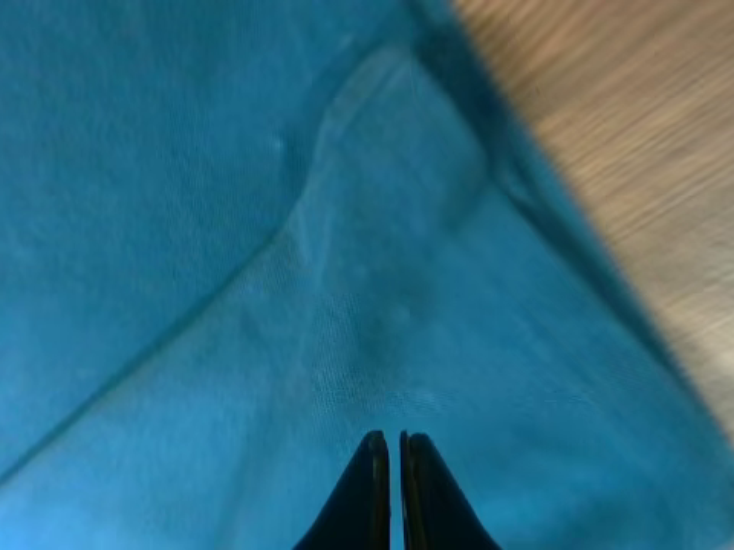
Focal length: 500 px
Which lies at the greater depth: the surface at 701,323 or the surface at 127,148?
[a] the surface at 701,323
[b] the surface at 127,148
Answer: b
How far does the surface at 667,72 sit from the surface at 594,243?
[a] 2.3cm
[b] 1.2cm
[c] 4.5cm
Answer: c
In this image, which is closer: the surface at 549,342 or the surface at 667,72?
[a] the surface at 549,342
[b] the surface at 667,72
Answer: b
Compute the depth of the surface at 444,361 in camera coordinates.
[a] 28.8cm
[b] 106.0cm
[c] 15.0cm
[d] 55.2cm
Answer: c
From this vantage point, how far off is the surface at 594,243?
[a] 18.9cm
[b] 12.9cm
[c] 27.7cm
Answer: b
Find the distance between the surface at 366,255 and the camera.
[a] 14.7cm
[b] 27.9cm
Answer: a
